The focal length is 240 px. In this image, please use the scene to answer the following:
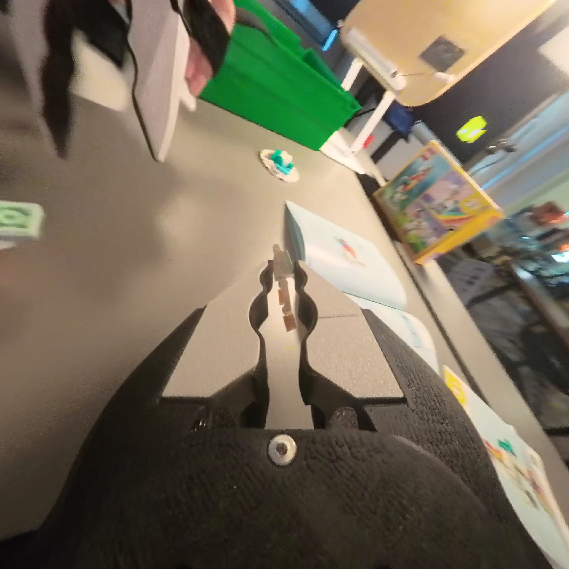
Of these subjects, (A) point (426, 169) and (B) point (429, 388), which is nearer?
(B) point (429, 388)

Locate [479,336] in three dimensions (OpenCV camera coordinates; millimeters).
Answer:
(361, 96, 443)

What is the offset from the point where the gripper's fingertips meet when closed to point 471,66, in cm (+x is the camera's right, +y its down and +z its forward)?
(29.6, -33.1, 22.4)

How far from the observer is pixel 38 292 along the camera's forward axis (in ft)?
0.39

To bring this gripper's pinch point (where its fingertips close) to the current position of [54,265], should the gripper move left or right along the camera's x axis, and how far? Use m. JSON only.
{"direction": "left", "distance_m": 0.124}

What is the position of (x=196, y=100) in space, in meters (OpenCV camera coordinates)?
(-0.118, -0.247, 0.321)

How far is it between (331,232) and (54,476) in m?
0.31

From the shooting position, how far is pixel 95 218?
0.510 feet

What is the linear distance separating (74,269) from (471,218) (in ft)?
1.66

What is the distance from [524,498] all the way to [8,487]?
1.307 ft

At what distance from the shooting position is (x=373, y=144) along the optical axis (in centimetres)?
285.0

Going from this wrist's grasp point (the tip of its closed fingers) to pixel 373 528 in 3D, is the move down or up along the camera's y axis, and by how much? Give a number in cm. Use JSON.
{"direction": "down", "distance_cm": 5.5}

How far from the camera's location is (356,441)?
0.168 ft

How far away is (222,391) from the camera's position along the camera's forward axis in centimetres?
6.5

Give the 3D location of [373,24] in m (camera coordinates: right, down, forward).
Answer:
(0.183, -0.534, 0.490)

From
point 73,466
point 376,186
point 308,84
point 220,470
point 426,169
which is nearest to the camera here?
point 220,470

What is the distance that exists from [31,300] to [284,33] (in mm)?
616

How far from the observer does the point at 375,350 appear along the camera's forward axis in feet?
0.25

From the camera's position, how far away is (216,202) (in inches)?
9.09

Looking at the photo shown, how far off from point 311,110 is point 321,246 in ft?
0.93

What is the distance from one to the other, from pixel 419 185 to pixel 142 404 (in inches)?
21.73

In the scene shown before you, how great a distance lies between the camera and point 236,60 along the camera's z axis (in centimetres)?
30.1

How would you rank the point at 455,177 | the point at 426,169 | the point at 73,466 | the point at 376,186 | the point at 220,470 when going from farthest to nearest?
the point at 376,186 → the point at 426,169 → the point at 455,177 → the point at 73,466 → the point at 220,470

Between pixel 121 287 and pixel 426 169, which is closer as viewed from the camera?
pixel 121 287

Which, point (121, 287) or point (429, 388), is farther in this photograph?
point (121, 287)

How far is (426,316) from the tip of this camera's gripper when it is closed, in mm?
305

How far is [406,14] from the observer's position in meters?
0.45
